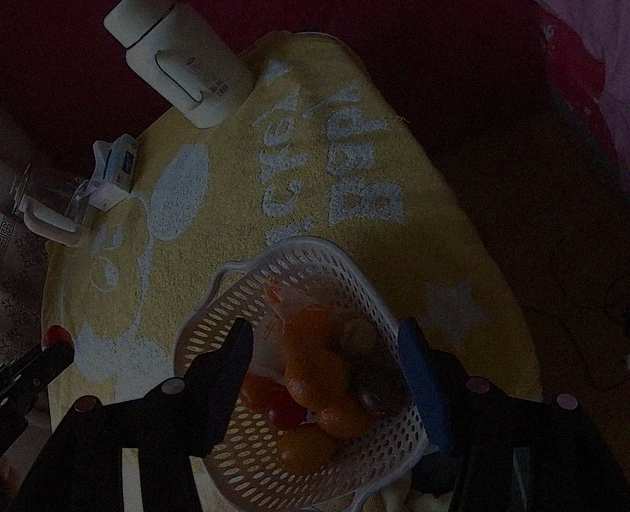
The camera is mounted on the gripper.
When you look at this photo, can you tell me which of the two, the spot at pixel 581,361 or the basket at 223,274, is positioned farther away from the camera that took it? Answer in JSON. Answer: {"estimate": "spot at pixel 581,361"}
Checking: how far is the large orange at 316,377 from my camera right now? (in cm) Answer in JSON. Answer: {"estimate_cm": 17}
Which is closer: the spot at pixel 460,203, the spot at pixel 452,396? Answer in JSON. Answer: {"estimate": "spot at pixel 452,396"}
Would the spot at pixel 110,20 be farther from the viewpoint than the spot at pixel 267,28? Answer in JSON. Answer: {"estimate": false}
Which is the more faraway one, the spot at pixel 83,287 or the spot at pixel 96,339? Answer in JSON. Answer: {"estimate": "spot at pixel 83,287"}
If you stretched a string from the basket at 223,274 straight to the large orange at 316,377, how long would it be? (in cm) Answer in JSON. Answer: {"estimate_cm": 10}
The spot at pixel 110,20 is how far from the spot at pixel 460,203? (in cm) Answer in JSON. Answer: {"estimate_cm": 101}
